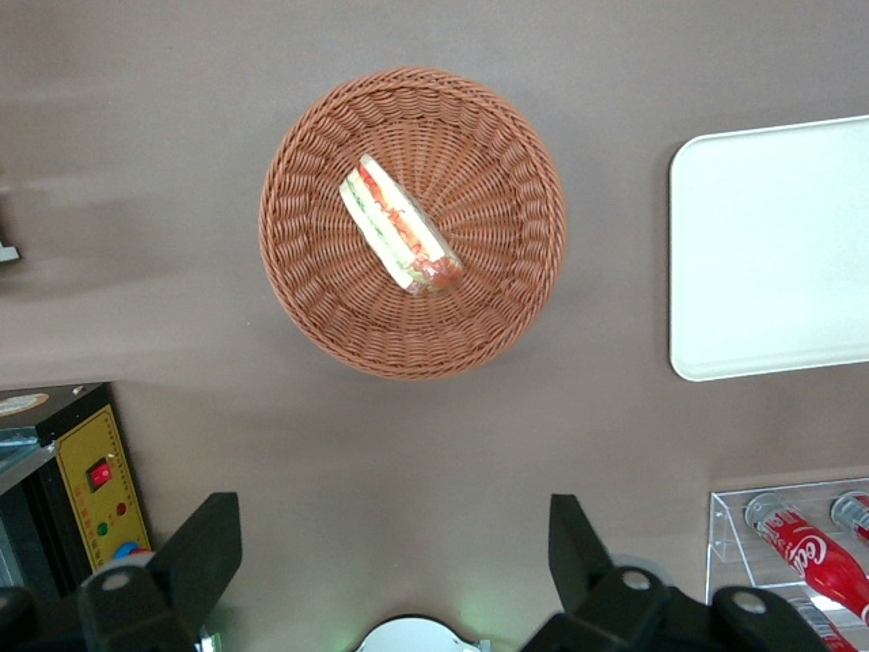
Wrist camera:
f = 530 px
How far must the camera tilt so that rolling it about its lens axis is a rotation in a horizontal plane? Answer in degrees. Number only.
15
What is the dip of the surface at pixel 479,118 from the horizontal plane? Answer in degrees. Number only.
65
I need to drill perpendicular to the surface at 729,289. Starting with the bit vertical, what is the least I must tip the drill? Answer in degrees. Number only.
0
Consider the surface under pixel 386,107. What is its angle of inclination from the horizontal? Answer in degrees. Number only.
63
